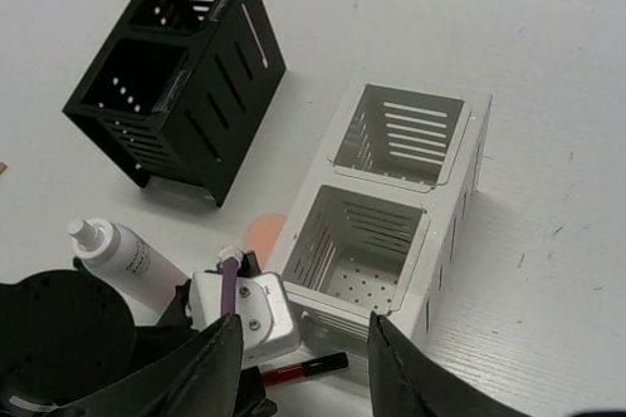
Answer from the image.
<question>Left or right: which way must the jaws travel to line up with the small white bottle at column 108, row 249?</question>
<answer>Left.</answer>
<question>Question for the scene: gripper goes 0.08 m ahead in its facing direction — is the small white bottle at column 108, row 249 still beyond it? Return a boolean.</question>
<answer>True</answer>
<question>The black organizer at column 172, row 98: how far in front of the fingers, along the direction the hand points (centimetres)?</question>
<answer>28.4 cm.</answer>
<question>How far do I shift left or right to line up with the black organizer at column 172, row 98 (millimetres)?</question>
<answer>Left by 122 mm.</answer>
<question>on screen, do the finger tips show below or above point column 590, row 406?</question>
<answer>Above.</answer>
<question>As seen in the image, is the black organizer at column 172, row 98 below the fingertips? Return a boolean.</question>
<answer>False.</answer>
